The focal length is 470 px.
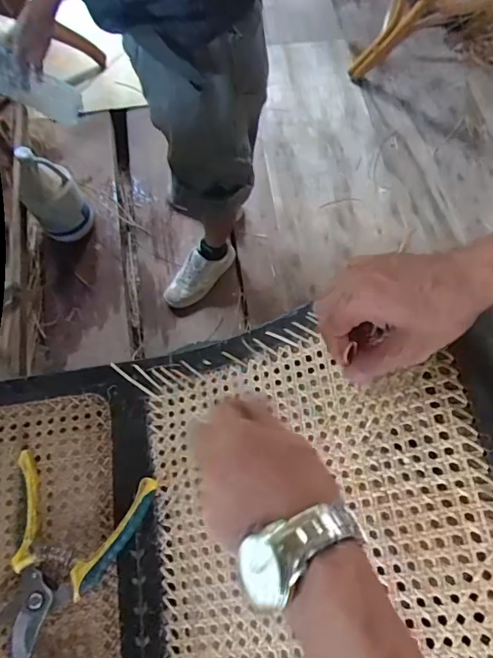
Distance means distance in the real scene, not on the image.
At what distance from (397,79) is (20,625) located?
1.82 metres

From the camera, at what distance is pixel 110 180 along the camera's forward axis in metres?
1.73

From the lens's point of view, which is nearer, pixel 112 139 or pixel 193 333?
pixel 193 333

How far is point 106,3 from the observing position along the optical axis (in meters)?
0.74

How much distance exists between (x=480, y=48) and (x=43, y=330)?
1.73 meters

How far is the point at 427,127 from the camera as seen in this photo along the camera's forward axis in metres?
1.59

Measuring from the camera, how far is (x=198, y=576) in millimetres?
426

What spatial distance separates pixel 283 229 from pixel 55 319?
731mm

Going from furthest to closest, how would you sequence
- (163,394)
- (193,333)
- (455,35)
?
(455,35) > (193,333) > (163,394)

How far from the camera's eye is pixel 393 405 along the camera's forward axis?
394 mm

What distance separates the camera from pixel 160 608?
0.43 meters

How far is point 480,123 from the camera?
60.80 inches

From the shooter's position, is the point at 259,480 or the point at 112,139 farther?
the point at 112,139

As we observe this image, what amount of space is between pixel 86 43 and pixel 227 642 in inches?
78.20

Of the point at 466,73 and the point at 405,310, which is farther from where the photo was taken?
the point at 466,73

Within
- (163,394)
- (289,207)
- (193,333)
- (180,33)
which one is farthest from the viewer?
(289,207)

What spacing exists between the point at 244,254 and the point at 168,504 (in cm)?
106.6

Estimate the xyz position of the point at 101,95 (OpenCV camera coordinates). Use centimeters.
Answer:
(-53.7, -86.7, 180.2)

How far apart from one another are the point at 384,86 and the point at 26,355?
57.63 inches

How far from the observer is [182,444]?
19.12 inches

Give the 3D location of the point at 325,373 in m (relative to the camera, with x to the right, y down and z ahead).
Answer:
(0.074, 0.042, 0.437)

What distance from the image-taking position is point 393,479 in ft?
1.23

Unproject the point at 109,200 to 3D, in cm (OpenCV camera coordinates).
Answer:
(-44.6, -41.7, 156.6)
